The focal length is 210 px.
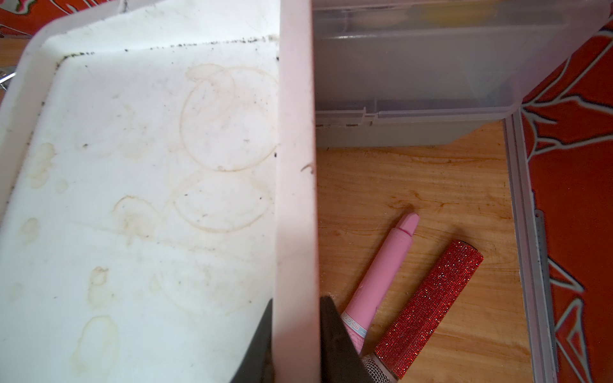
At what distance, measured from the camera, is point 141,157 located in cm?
12.2

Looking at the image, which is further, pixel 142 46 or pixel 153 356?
pixel 142 46

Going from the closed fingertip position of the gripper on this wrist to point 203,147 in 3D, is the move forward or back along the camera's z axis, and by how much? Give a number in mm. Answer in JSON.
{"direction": "forward", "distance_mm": 24}

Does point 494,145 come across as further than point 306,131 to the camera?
Yes

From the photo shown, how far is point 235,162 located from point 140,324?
84 millimetres

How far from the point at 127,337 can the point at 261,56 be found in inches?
6.03

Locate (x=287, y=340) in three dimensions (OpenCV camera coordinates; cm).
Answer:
(-0.4, 4.2, 6.3)

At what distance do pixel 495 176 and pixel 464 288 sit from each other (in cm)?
17.2

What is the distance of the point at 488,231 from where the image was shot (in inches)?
12.74

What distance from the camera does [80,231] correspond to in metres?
0.115

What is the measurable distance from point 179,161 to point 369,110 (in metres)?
0.220

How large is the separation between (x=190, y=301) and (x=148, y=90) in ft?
0.391

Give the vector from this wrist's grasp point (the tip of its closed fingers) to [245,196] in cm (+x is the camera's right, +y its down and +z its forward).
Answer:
(-3.0, -4.6, 1.5)

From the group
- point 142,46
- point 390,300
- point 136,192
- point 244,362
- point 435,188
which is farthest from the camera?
point 435,188

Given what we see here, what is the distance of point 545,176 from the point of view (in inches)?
14.02

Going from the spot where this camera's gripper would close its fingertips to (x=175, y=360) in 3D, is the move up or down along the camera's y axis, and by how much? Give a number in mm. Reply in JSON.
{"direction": "down", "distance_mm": 21}

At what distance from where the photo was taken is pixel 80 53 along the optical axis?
0.147m

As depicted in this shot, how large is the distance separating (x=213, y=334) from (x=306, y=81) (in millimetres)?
109

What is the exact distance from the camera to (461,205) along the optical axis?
336 mm

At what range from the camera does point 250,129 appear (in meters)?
0.119

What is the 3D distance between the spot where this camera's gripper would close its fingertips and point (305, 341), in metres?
0.034

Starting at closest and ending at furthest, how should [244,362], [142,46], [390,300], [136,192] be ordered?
[244,362] < [136,192] < [142,46] < [390,300]

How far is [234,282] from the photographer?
3.94 inches

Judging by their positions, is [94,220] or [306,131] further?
[94,220]

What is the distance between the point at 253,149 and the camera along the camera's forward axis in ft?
0.381

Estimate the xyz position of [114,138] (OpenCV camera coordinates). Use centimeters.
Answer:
(-11.1, -2.7, 12.7)

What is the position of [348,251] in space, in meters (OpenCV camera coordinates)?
(0.072, 0.094, 0.333)
